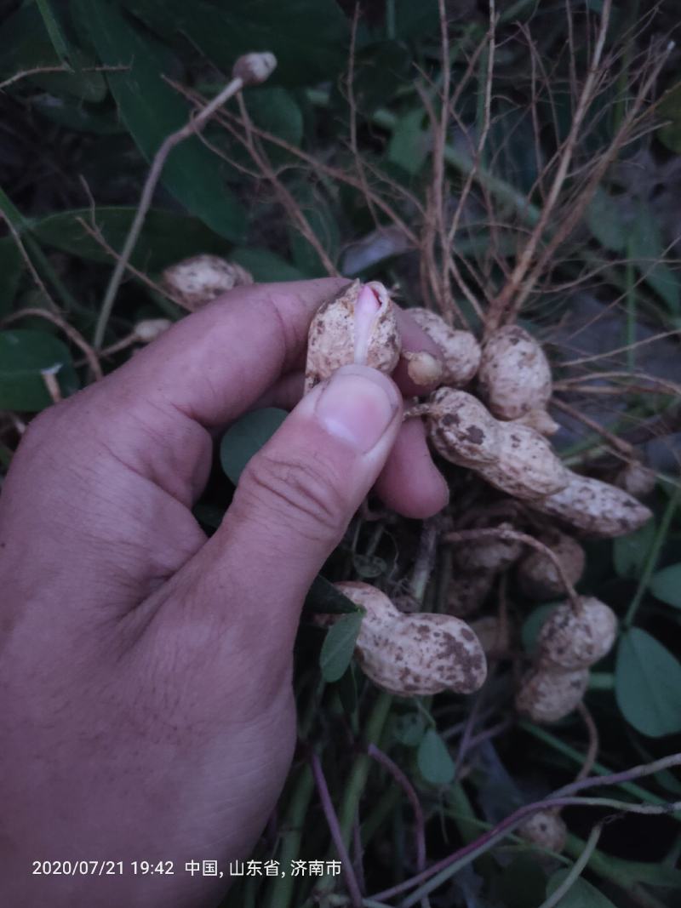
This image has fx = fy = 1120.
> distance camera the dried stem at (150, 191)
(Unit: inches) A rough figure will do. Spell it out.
Ten inches.
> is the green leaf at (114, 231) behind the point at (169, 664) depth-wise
Yes.
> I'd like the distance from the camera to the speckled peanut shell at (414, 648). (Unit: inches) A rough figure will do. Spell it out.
Nine inches.
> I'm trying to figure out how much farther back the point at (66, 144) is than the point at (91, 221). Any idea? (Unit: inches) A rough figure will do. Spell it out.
Two inches.
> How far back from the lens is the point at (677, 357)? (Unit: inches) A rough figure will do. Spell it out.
Twelve inches.
